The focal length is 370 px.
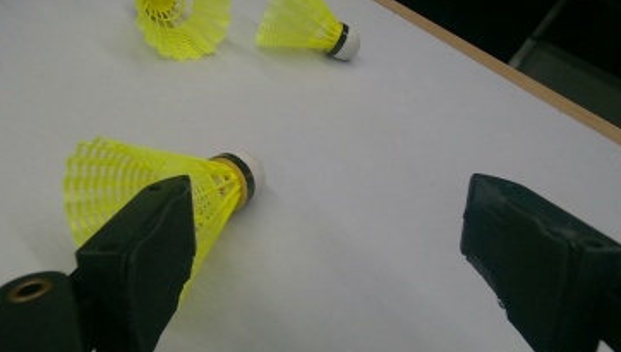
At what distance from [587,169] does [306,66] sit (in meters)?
0.237

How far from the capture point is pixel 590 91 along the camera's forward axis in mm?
1400

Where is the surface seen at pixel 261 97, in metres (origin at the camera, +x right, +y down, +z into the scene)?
(-0.033, -0.054, 0.253)

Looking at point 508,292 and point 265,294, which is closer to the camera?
point 508,292

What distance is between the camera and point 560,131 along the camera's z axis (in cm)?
33.4

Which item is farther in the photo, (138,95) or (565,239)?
(138,95)

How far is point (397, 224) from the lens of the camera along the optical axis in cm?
20.6

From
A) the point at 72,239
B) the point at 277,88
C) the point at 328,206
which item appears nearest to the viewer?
the point at 72,239

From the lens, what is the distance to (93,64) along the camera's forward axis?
22.9cm

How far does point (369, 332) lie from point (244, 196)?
7.9cm

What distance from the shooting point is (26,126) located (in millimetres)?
184

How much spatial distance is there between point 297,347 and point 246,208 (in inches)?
2.75

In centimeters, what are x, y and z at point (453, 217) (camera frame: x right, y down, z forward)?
(8.4, 2.4, 22.2)

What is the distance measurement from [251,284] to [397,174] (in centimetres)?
11.8

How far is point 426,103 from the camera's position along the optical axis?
0.303 metres

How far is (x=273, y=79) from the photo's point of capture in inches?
10.64

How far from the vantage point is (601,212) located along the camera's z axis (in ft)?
0.874

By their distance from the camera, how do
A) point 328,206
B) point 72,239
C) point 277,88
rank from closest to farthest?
point 72,239 → point 328,206 → point 277,88

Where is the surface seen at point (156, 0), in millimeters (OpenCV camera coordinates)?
(-105, -120, 248)

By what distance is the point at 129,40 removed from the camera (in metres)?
0.257

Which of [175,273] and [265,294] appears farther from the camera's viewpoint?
[265,294]

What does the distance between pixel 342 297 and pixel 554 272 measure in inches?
4.39

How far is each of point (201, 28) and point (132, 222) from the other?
0.226m
